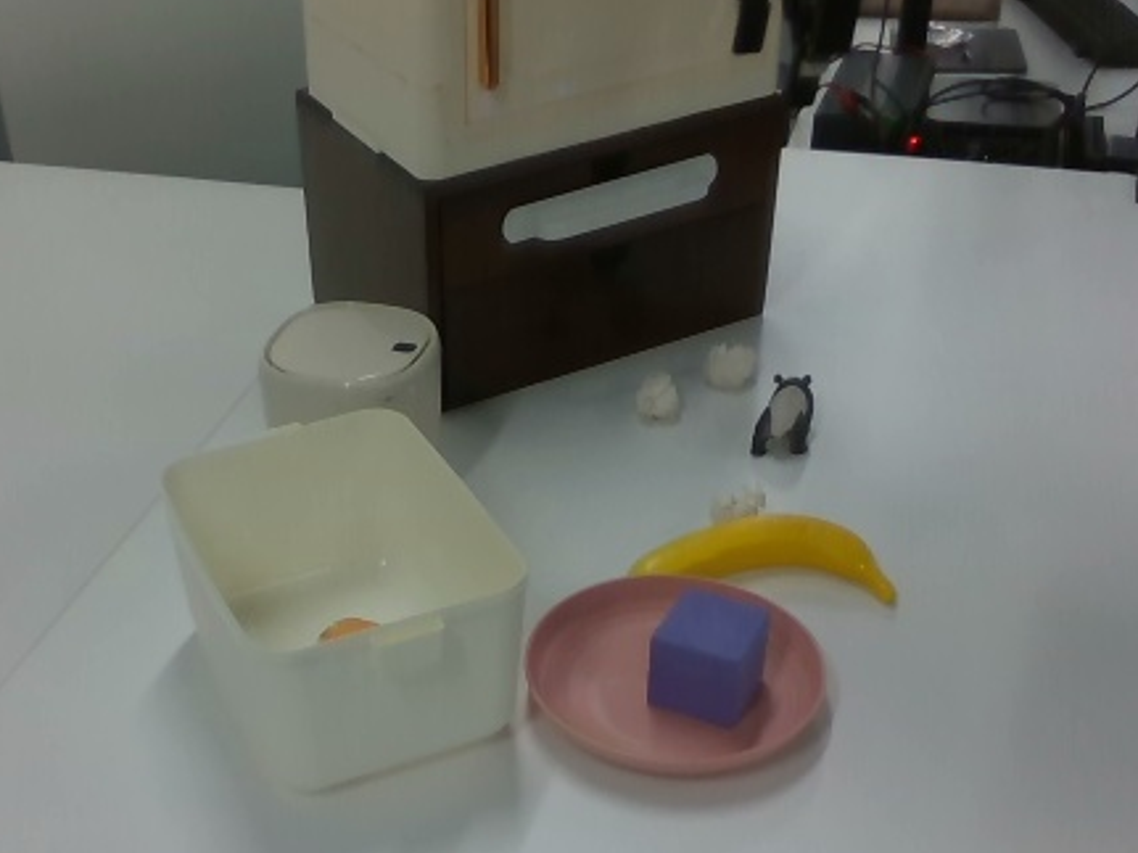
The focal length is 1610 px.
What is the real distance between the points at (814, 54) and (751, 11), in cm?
11.7
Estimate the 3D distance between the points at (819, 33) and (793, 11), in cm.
3.2
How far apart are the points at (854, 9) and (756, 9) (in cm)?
12.3
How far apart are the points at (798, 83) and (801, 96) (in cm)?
0.9
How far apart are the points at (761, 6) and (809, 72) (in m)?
0.10
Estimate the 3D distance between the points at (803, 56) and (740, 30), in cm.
9.6
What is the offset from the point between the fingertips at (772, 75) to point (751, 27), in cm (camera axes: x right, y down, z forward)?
-1.0, -4.1, 2.0
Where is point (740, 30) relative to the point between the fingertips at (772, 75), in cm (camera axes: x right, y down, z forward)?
-1.8, -3.8, 1.9
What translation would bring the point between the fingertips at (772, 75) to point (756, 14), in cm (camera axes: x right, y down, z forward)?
-0.8, -4.8, 1.4
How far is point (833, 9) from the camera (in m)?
1.04
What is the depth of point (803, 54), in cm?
107.9
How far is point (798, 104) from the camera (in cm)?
111.1
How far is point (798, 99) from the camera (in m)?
1.10
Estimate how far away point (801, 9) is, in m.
1.07
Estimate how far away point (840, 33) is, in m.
1.06
